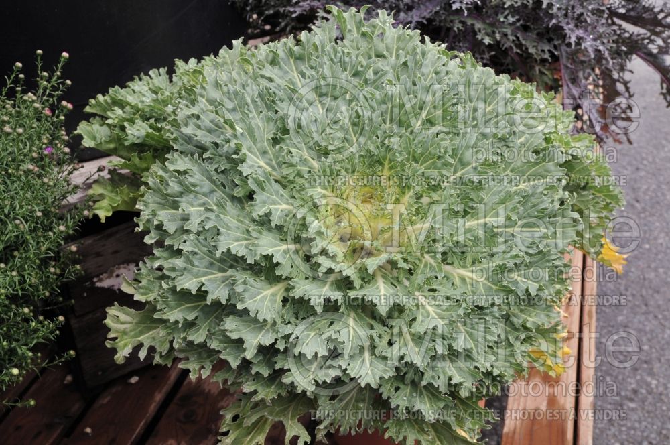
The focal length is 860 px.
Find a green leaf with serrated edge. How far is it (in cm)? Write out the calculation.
Pixel: (135, 332)
Endpoints: (104, 323), (169, 341)
Size in the image = √((169 - 104)² + (341 - 323)²) = 67 px
Real size ≈ 7.0 cm
Distance from the camera = focal length · real size / size in the image = 860 · 7.0 / 67 = 89.9 cm
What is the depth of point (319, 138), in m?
0.892
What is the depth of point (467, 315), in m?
0.874
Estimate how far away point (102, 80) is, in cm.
117.6
